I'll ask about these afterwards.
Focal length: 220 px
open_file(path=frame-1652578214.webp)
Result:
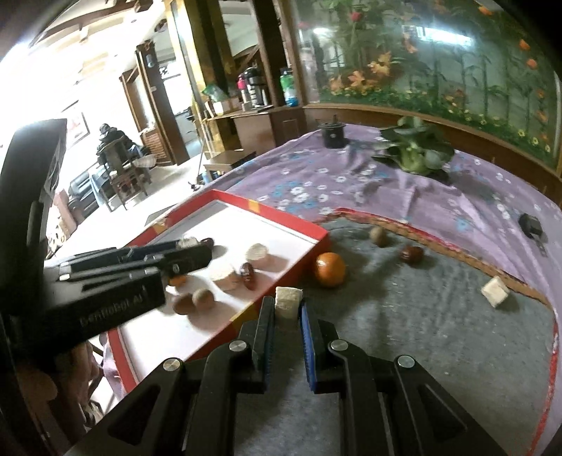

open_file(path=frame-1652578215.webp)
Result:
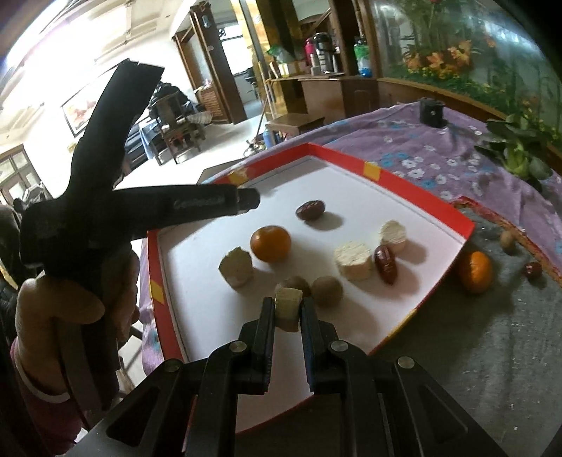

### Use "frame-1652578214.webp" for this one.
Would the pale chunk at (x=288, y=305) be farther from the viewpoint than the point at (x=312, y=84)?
no

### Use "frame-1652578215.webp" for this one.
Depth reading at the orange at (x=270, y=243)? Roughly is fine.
17 centimeters from the camera.

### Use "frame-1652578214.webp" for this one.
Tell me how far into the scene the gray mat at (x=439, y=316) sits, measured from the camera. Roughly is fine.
Close to 17 centimeters.

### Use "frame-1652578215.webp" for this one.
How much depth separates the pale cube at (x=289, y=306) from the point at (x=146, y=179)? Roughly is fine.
252 centimeters behind.

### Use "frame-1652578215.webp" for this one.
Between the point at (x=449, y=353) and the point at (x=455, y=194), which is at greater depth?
The point at (x=455, y=194) sits farther back.

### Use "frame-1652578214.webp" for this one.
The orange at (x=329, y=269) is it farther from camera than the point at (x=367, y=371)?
yes

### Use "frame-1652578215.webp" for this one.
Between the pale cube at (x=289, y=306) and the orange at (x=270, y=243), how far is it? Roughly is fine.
It's about 6 centimeters.

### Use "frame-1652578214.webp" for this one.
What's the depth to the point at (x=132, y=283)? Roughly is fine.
It's about 7 centimeters away.

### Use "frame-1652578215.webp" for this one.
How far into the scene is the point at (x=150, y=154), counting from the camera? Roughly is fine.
The point at (x=150, y=154) sits about 282 centimeters away.

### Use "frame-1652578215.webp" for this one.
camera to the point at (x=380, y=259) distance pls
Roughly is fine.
15 centimeters.

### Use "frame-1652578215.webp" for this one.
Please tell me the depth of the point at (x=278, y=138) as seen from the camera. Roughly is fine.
Its depth is about 149 centimeters.

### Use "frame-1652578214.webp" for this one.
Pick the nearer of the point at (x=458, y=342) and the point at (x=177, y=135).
That's the point at (x=458, y=342).

